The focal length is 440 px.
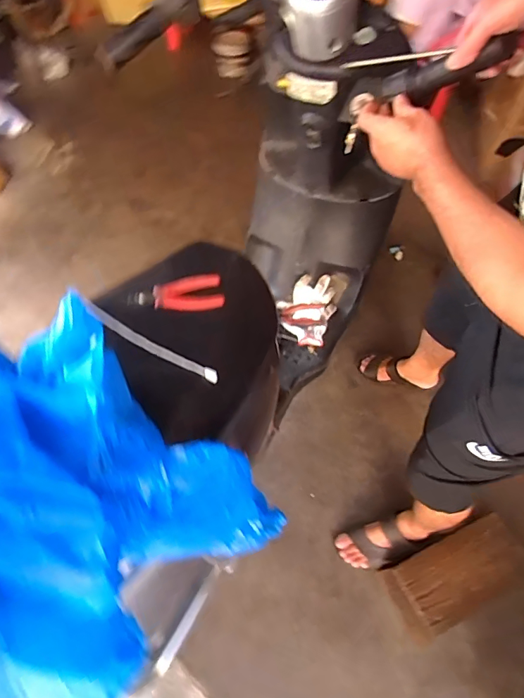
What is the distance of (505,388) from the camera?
547mm

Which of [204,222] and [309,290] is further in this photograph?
[204,222]

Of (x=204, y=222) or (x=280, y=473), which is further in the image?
(x=204, y=222)

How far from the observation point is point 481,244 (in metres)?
0.429

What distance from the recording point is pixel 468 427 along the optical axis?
616 mm

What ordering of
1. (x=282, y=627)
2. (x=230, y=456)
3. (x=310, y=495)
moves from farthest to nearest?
(x=310, y=495) → (x=282, y=627) → (x=230, y=456)

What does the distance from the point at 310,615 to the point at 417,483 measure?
484 millimetres

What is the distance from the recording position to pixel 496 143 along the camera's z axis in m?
1.981

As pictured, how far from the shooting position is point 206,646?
1.023 metres

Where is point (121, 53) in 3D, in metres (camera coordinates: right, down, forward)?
(-0.196, -0.414, 0.621)

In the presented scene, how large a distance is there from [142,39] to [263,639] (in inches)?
47.27

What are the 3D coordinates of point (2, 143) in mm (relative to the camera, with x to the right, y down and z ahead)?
(-1357, -1077, 2321)

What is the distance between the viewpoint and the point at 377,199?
106.8 cm

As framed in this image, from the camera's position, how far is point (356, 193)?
105.9 centimetres

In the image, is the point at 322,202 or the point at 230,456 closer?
the point at 230,456

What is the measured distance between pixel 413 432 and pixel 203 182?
145.7 centimetres

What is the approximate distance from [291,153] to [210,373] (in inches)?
30.94

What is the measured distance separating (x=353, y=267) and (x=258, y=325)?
1.868ft

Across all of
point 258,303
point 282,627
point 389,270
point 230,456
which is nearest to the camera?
point 230,456

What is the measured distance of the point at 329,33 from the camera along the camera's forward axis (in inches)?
28.22

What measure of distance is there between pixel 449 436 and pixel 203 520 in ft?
1.298

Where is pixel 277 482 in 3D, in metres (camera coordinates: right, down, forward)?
(0.043, 0.382, 1.269)

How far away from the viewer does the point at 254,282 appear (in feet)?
2.383
